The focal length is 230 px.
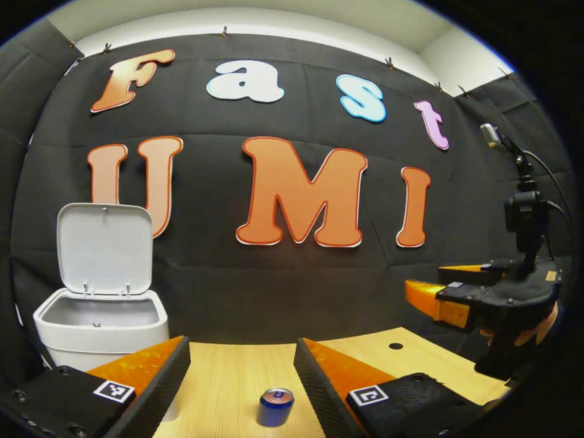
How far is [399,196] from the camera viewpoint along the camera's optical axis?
0.699 m

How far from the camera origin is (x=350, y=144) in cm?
66.8

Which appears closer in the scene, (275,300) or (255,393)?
(255,393)

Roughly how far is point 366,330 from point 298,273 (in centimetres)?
41.8

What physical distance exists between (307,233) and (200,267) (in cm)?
31.8

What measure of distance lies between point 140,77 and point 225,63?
329 mm

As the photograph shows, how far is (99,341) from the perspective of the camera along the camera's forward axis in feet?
0.551

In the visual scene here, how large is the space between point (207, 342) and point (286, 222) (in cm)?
51.9

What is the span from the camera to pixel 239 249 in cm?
59.3

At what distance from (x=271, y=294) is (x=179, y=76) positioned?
89.4 centimetres

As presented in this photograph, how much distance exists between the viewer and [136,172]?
1.770 feet

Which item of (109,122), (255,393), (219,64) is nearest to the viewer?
(255,393)

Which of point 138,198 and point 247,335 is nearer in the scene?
point 138,198

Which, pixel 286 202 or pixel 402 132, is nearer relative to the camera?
pixel 286 202

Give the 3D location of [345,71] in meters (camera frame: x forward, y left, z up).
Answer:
(0.686, -0.246, 0.640)

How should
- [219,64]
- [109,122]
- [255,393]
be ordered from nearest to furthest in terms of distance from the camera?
[255,393], [109,122], [219,64]

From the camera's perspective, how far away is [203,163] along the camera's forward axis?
22.23 inches

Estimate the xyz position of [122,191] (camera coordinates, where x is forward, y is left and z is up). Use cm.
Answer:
(53.0, 49.5, 10.3)

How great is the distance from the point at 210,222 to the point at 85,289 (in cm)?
37.4

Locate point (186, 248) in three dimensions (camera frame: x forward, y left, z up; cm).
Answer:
(55.5, 28.1, -8.9)

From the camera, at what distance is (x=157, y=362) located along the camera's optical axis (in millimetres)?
83

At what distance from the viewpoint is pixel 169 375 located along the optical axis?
80 millimetres

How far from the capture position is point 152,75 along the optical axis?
0.552 metres
